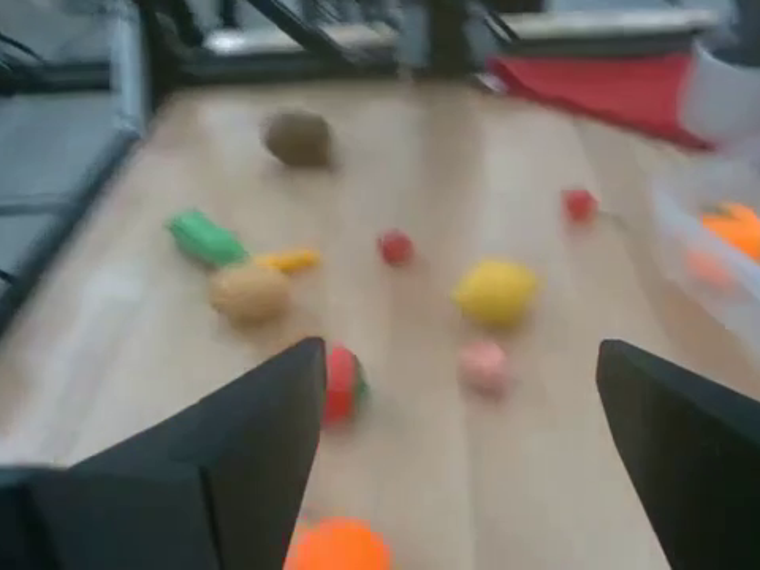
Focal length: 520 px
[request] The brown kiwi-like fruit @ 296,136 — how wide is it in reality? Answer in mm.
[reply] 63
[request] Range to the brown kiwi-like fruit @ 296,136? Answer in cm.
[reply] 49.0
